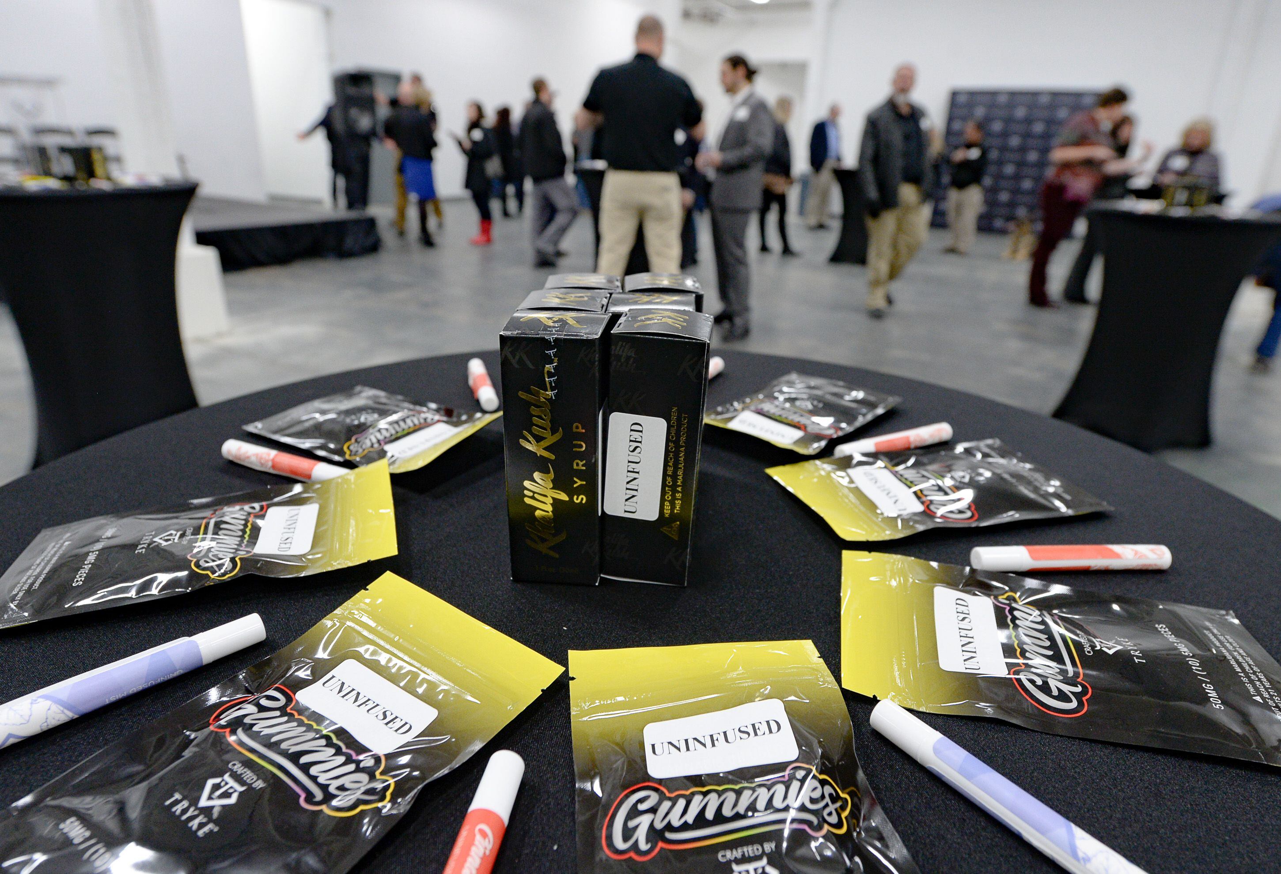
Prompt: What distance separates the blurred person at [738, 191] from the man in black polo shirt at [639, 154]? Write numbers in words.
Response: Two feet.

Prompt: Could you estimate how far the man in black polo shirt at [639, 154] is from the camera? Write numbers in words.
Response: Fifteen feet.

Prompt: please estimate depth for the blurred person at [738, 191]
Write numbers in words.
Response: Sixteen feet.

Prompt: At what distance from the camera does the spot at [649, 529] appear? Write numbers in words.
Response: Four feet.

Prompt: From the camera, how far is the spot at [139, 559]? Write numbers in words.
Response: Four feet.

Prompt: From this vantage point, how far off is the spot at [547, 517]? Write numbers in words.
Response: Four feet.

